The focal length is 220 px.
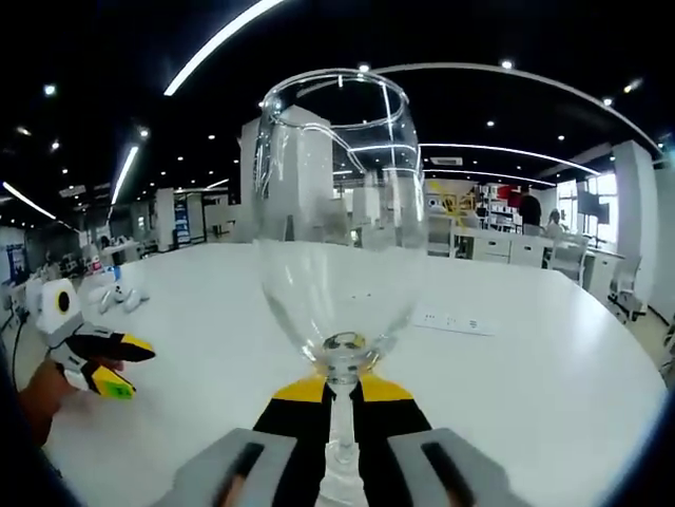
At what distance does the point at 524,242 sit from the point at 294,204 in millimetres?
2529

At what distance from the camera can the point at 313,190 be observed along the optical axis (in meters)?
0.070

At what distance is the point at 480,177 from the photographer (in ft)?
16.007

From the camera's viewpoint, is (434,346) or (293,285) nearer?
(293,285)

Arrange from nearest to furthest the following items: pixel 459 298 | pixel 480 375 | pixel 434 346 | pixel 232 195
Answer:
pixel 480 375, pixel 434 346, pixel 459 298, pixel 232 195

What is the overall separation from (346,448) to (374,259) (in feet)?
0.619

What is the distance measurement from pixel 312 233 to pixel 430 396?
240 millimetres

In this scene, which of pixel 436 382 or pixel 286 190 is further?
pixel 436 382

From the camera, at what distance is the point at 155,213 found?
16.832 feet

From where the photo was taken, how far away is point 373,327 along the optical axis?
81 mm

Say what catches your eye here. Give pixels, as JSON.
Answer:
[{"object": "stemmed glass", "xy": [334, 254]}]

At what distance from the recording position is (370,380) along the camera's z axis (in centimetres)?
9.5

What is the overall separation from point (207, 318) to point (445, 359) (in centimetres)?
45.2

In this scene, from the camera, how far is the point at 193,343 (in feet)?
1.021

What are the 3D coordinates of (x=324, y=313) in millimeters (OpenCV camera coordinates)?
(-6, 16, 79)

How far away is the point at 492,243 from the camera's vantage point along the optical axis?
1.831m

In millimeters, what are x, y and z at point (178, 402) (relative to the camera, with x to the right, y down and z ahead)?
(-199, 164, 184)

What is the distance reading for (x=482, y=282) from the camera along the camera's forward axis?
1.827ft
